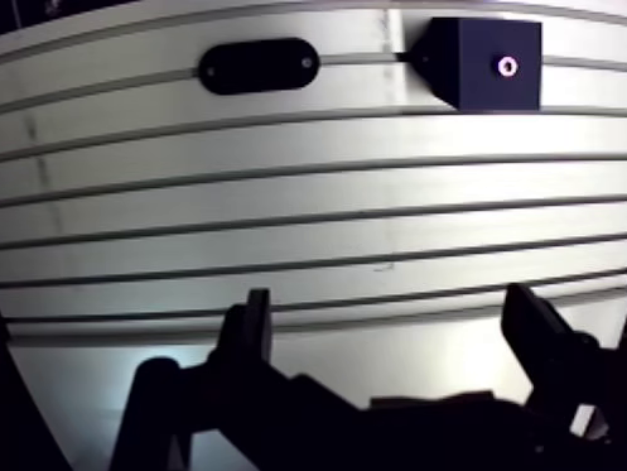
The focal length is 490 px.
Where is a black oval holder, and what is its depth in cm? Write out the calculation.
Location: (259, 66)
Endpoints: (195, 72), (320, 60)
Size in the image = √((320 - 195)² + (72 - 60)²) = 126 px
Real size ≈ 10.7 cm
Depth = focal length · real size / size in the image = 490 · 10.7 / 126 = 41.6 cm
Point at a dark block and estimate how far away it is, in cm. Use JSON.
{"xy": [486, 65], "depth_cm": 33.9}
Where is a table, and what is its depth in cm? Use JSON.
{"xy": [314, 190], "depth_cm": 45.6}
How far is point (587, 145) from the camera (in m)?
0.441
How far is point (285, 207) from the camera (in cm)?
46.3
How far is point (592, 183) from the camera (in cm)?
46.0
